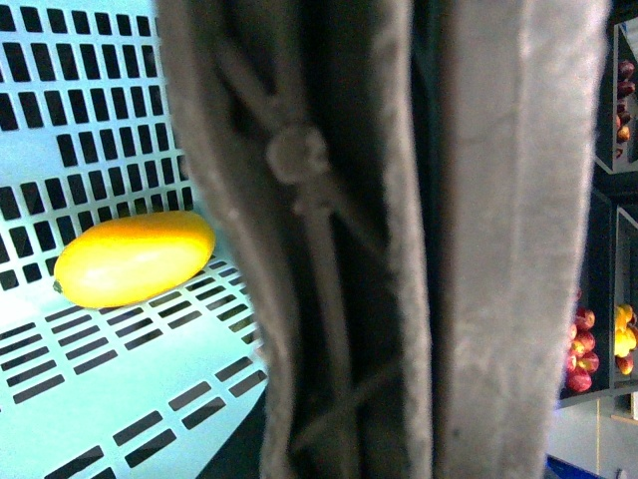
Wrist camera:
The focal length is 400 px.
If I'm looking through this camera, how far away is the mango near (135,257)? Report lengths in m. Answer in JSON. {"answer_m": 0.250}
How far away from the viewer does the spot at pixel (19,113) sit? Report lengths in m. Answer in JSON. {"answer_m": 0.225}
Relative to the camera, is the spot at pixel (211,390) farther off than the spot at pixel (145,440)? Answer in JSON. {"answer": true}
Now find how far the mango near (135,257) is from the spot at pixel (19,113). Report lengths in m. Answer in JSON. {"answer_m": 0.103}
